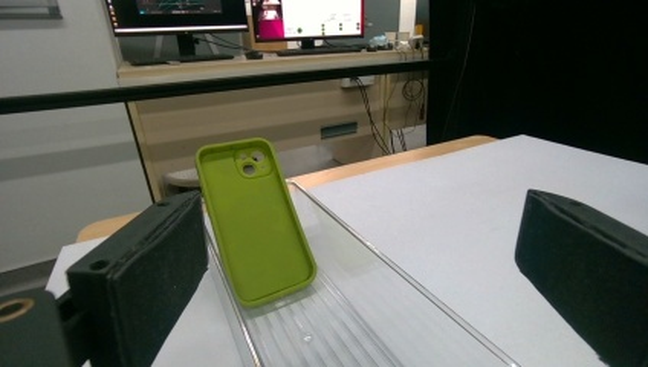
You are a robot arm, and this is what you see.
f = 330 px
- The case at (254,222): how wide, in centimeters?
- 7.5 centimeters.
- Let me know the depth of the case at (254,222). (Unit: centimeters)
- 30.2 centimeters.
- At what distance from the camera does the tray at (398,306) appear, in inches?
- 10.8 inches.
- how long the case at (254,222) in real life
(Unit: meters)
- 0.154 meters.
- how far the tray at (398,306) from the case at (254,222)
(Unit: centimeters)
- 14.4 centimeters.
